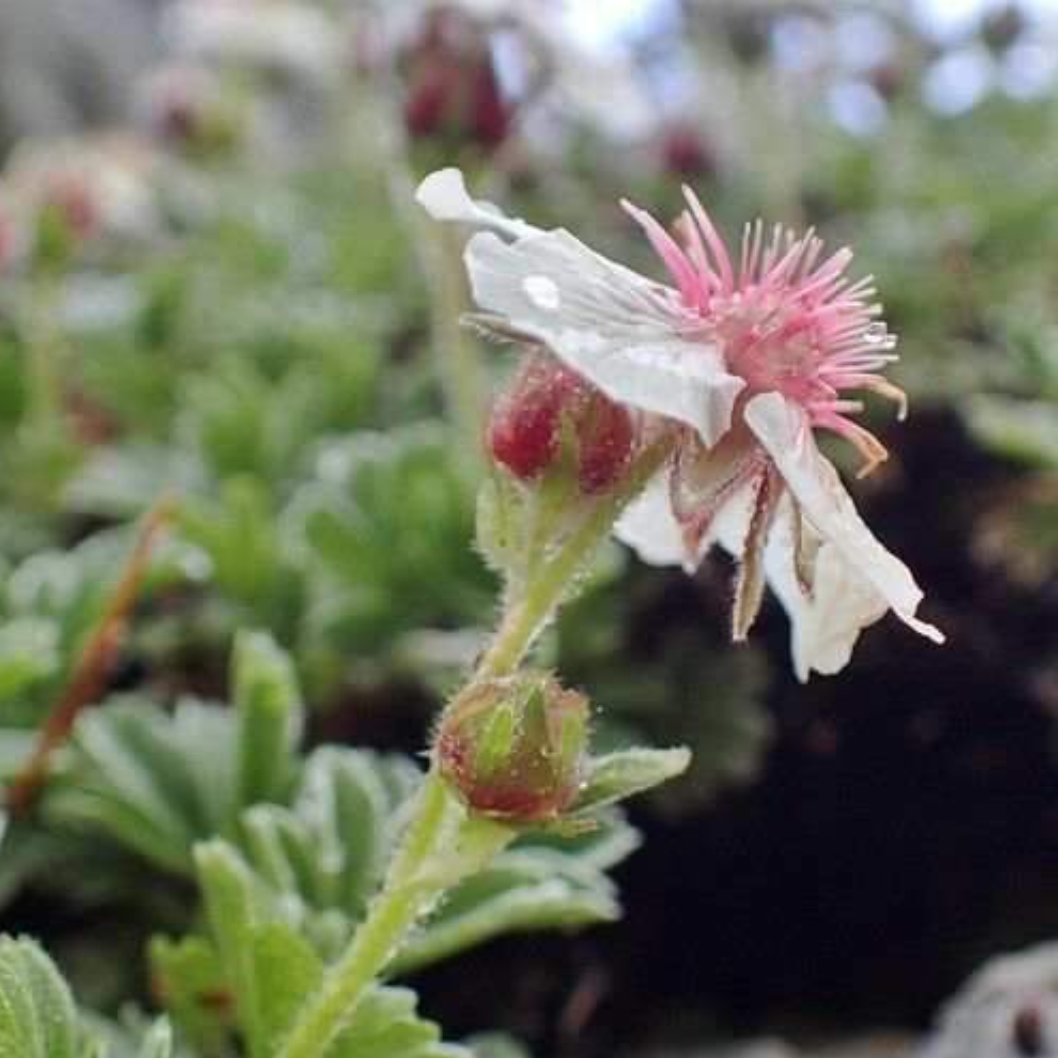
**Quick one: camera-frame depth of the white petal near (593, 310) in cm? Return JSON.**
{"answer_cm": 13.0}

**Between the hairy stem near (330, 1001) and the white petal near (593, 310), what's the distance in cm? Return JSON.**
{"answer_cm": 3.8}

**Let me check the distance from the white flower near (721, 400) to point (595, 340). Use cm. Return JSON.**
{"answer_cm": 0.7}

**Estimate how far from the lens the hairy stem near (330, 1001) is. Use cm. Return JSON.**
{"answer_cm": 13.6}

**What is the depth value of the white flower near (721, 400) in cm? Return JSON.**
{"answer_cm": 13.0}

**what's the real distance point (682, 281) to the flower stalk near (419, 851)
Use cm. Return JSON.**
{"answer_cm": 3.4}

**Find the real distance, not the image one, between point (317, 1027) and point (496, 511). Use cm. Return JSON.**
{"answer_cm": 2.9}

